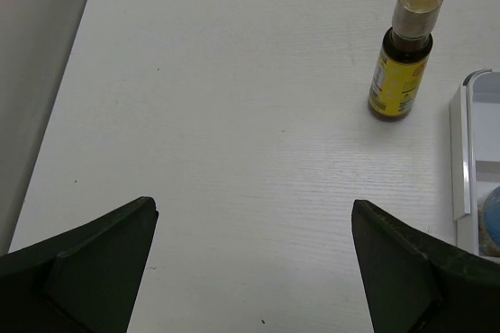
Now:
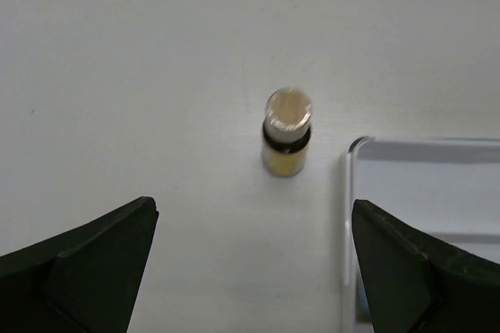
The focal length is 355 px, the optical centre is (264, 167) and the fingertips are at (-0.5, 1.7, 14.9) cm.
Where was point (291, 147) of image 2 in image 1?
[411, 54]
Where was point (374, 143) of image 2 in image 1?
[492, 75]
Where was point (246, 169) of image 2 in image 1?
[351, 115]
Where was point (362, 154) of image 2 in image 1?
[479, 88]
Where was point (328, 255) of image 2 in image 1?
[439, 197]
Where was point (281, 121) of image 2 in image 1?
[412, 5]
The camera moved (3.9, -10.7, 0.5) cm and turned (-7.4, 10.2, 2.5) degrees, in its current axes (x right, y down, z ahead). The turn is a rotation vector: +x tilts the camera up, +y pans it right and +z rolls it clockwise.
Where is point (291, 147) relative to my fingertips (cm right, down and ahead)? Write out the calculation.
Match in image 1: (411, 54)
Lens distortion: small
With the camera's turn undone = (411, 54) rotated by (7.4, -10.2, -2.5) degrees = (341, 4)
Parallax in y = 4 - 147 = -143 px
Pixels from centre = 4 - 167 = -163 px
Depth = (focal length × move down - pixels from centre × move ahead) / parallax = (355 × (-10.7) - (-163) × 0.5) / (-143) = (-3798.5 - (-81.5)) / (-143) = -3717 / (-143) = 26.0 cm
Right of the camera = (x - centre x) × depth / focal length = (291 - 264) × 26.0 / 355 = 2.0 cm
Down from the camera = (y - centre y) × depth / focal length = (147 - 167) × 26.0 / 355 = -1.5 cm
From the fingertips = (right, down, depth) - fingertips = (2.0, -1.5, 26.0) - (-0.5, 1.7, 14.9) = (2.5, -3.2, 11.1) cm
Is that point where the fingertips would close? no
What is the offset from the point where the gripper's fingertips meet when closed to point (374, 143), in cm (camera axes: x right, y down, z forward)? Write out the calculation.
Match in image 1: (492, 75)
Lens distortion: small
With the camera's turn undone = (492, 75) rotated by (7.4, -10.2, -2.5) degrees = (414, 27)
Parallax in y = 27 - 143 = -116 px
Pixels from centre = 27 - 167 = -140 px
Depth = (focal length × move down - pixels from centre × move ahead) / parallax = (355 × (-10.7) - (-140) × 0.5) / (-116) = (-3798.5 - (-70)) / (-116) = -3728.5 / (-116) = 32.1 cm
Right of the camera = (x - centre x) × depth / focal length = (374 - 264) × 32.1 / 355 = 9.9 cm
Down from the camera = (y - centre y) × depth / focal length = (143 - 167) × 32.1 / 355 = -2.2 cm
From the fingertips = (right, down, depth) - fingertips = (9.9, -2.2, 32.1) - (-0.5, 1.7, 14.9) = (10.4, -3.9, 17.2) cm
Is that point where the fingertips would close? no
